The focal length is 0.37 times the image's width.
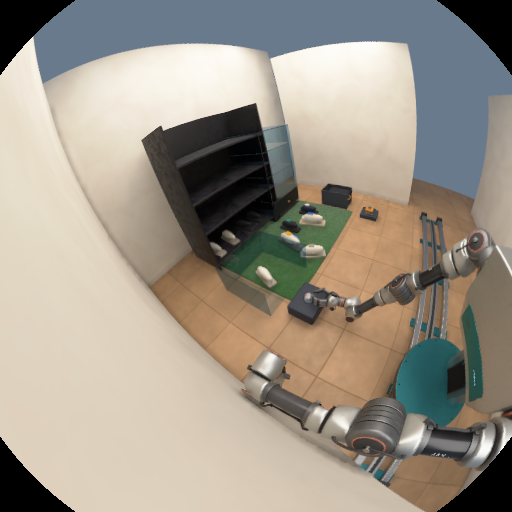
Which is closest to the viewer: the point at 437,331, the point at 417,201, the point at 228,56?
the point at 437,331

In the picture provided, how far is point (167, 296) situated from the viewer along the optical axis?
4.818 ft

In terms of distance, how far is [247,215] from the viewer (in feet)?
6.206

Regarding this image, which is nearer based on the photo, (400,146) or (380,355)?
(380,355)

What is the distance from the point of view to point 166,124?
1216mm

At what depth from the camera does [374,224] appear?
1.557 meters

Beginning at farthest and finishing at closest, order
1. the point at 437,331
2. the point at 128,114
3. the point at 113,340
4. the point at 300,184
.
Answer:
1. the point at 300,184
2. the point at 128,114
3. the point at 437,331
4. the point at 113,340

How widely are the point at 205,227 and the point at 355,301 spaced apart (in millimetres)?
1135

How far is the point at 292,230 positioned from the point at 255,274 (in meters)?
0.571

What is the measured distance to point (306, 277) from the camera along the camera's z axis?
129.4 cm

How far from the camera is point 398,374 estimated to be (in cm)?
49.6

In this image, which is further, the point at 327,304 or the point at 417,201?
the point at 417,201

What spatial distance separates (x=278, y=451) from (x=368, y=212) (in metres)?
1.947

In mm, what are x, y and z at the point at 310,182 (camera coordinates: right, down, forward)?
(760, -1025, 2423)

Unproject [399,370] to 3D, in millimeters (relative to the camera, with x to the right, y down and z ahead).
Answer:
(580, 463, 506)

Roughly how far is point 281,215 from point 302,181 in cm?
90.7

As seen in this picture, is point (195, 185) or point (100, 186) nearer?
point (100, 186)

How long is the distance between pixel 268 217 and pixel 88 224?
1.631 m

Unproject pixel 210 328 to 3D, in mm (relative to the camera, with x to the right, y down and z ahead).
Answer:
(-302, 481, 1165)

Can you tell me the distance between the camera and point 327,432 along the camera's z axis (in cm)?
23.0

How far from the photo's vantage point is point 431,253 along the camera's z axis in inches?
44.12

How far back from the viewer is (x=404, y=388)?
442 mm

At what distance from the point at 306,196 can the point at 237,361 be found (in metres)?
1.983
